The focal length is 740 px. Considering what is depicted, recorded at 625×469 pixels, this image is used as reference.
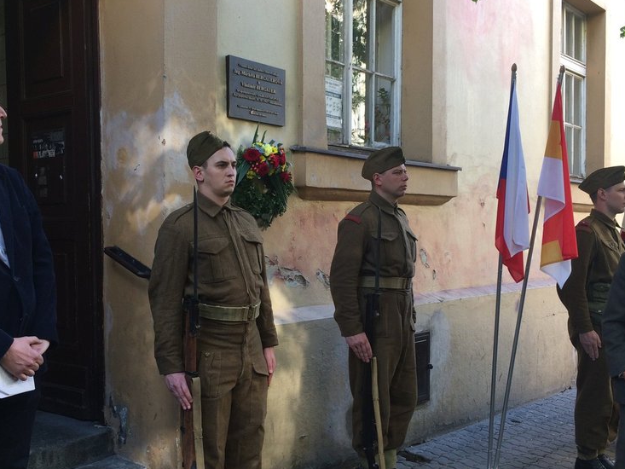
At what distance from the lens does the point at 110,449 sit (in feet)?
13.0

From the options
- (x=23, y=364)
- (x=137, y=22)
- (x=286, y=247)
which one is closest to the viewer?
(x=23, y=364)

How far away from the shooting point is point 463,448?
546cm

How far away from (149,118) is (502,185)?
217 cm

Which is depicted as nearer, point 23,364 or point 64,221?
point 23,364

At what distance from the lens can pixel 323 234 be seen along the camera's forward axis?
16.1ft

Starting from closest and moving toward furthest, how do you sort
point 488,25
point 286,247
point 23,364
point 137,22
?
point 23,364
point 137,22
point 286,247
point 488,25

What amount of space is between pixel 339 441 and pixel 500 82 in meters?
3.75

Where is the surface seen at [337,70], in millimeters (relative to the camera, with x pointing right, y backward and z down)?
(183, -5579, -1222)

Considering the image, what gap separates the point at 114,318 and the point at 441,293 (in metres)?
2.92

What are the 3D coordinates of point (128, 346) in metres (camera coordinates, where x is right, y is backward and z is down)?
(-0.98, -3.90, 0.60)

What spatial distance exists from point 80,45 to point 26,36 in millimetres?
613

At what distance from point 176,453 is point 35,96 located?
7.51 feet

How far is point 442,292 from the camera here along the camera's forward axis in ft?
19.8

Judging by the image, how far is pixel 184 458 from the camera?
3119 mm

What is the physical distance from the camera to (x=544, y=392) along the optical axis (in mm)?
7332

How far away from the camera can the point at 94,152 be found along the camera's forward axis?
4.07m

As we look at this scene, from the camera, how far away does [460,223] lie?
6356mm

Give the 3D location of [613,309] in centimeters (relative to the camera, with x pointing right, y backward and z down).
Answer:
(152, -379, 38)

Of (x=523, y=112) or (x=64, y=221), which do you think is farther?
(x=523, y=112)

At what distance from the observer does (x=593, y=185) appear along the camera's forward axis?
17.0 feet

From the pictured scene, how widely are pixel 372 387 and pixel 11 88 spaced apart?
2.88 metres

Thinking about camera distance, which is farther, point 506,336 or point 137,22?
point 506,336
